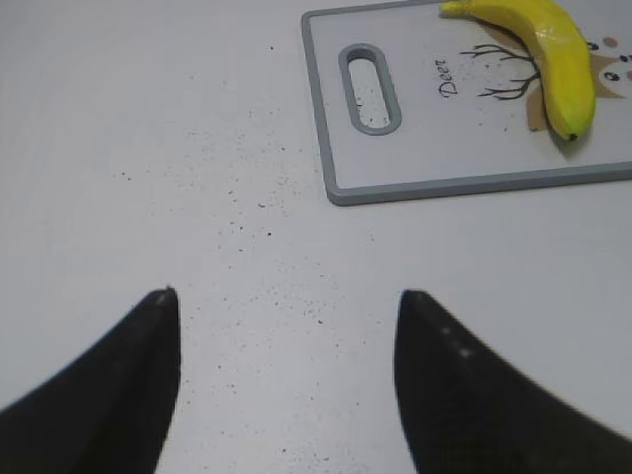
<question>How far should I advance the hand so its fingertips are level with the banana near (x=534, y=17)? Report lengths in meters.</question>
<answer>0.381 m</answer>
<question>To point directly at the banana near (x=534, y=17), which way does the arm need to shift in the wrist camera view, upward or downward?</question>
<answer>up</answer>
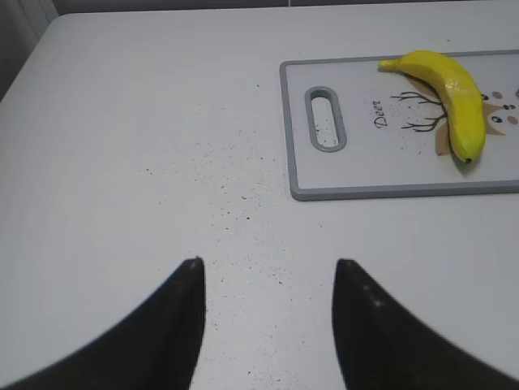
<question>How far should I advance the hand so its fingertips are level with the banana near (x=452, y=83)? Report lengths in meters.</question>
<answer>0.364 m</answer>
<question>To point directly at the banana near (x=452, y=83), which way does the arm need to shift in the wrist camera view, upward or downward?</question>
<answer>up</answer>
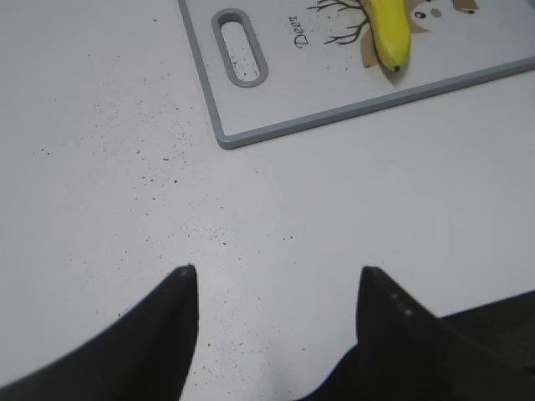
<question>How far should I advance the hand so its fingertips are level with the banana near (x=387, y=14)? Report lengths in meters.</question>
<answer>0.326 m</answer>
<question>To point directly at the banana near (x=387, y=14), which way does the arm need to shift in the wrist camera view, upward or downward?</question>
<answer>up</answer>
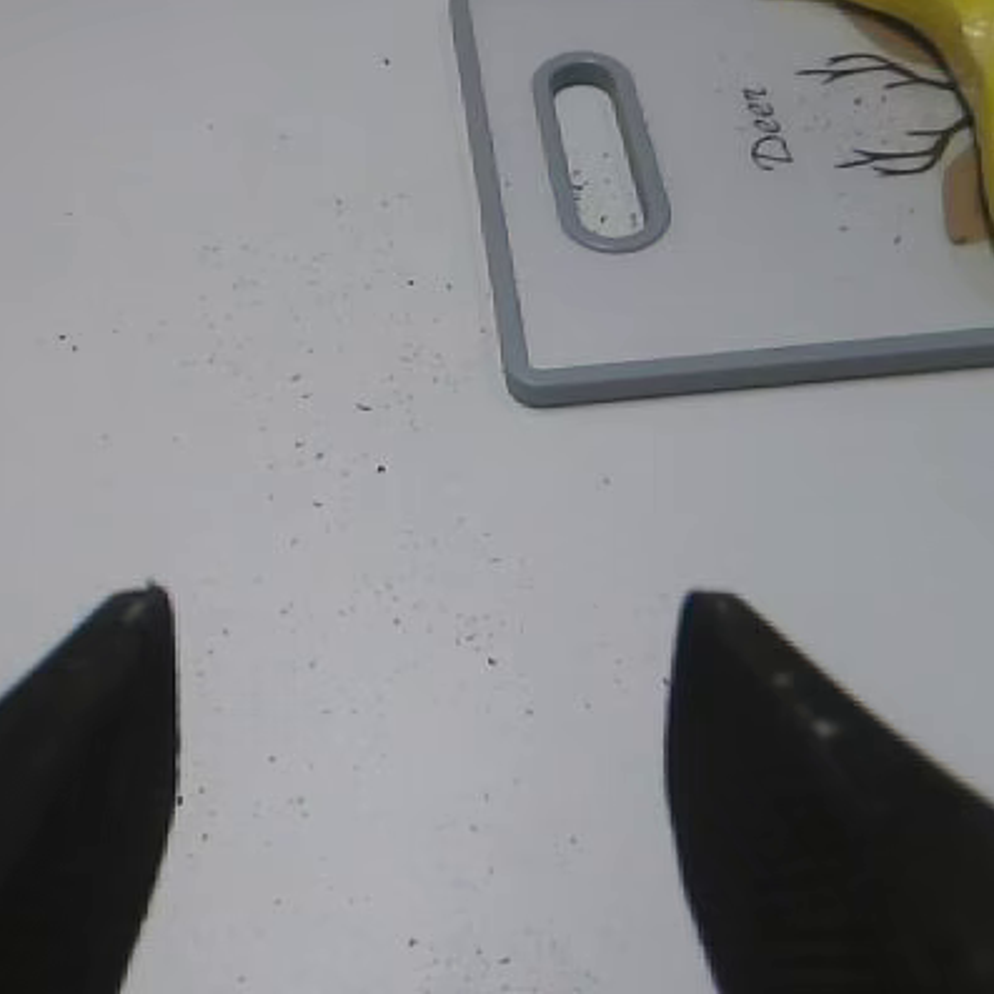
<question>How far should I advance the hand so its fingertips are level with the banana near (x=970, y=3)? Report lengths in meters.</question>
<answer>0.375 m</answer>
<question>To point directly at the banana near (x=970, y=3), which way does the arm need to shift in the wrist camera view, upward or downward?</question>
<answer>up</answer>
